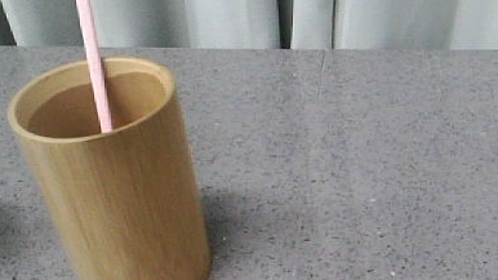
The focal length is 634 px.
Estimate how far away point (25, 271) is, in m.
0.408
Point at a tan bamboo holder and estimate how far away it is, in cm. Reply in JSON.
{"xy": [116, 185], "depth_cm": 30.7}
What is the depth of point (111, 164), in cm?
29.9
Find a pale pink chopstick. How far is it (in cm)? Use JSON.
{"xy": [87, 29], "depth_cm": 33.9}
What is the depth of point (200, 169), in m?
0.487
